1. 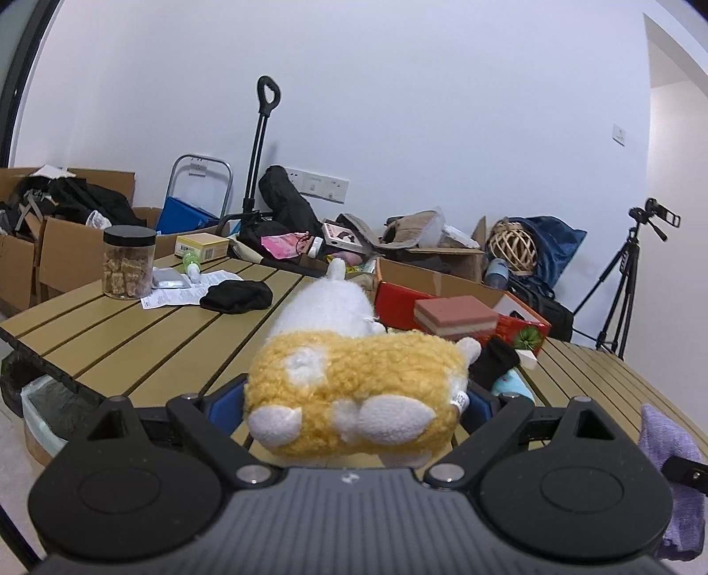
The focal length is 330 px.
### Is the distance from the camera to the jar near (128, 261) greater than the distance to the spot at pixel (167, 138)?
no

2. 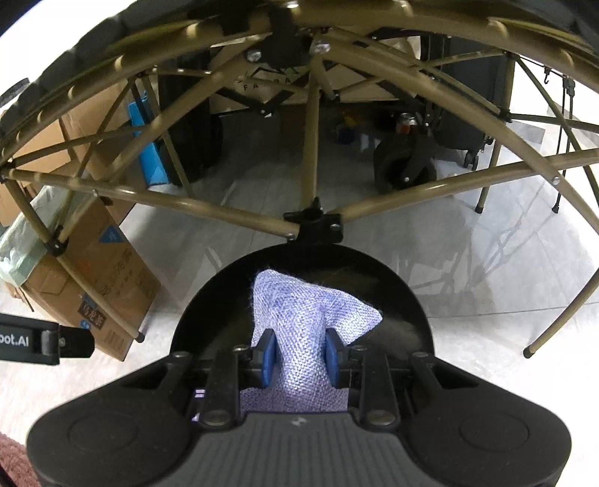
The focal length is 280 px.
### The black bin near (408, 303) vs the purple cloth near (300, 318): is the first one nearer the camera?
no

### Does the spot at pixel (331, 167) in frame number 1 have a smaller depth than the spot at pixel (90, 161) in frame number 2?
no

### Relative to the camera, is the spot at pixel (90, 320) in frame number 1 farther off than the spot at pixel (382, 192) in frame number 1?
no

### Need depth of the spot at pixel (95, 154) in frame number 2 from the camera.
roughly 638 mm

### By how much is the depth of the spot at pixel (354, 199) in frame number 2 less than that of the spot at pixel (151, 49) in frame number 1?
298 mm

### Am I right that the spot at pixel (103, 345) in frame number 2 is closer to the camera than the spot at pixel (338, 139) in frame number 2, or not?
yes

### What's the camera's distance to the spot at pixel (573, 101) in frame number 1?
roughly 1036 mm

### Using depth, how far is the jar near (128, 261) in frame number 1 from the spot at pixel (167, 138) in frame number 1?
roughly 1132 mm

